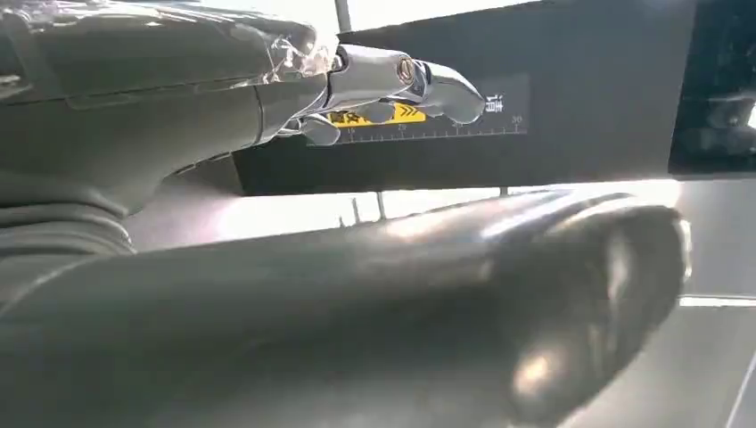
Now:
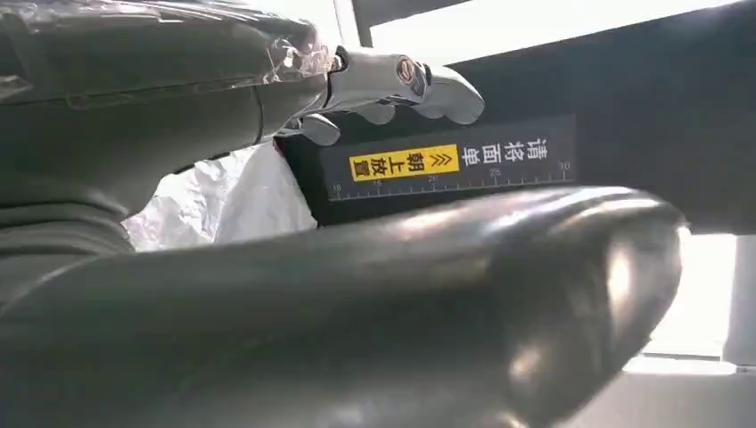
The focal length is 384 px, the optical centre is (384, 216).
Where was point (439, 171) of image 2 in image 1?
[407, 120]
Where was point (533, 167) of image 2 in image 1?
[490, 120]
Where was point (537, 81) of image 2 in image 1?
[498, 40]
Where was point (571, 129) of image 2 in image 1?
[526, 87]
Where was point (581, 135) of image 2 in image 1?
[535, 93]
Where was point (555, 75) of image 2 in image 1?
[515, 35]
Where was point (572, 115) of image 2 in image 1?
[528, 74]
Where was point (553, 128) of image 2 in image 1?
[510, 85]
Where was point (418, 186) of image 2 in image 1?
[387, 135]
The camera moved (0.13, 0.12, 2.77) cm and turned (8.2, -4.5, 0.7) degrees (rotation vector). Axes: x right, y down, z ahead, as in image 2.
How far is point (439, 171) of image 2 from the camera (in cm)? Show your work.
In image 1: (407, 120)
Lens distortion: small
With the camera's turn undone = (407, 120) rotated by (-8.2, 4.5, -0.7) degrees = (436, 176)
Shift in y = 176 − 171 = 5 px, too small to triangulate
Estimated depth ≈ 27.7 cm
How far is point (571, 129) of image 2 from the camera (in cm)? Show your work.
In image 1: (526, 87)
Lens distortion: small
With the camera's turn undone = (526, 87) rotated by (-8.2, 4.5, -0.7) degrees = (554, 141)
Shift in x = 554 − 571 = -17 px
Pixels from centre = 554 − 384 = 170 px
Depth = (focal length × move right − pixels from centre × move ahead) / shift = (384 × 0.13 − 170 × 2.77) / (-17) = (49.92 − 470.9) / (-17) = -420.98 / (-17) = 24.8 cm
